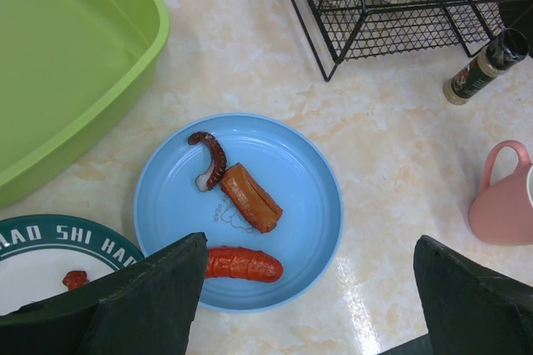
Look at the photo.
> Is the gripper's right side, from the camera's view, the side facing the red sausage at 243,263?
no
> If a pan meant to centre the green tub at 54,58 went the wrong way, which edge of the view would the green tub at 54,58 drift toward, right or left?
left
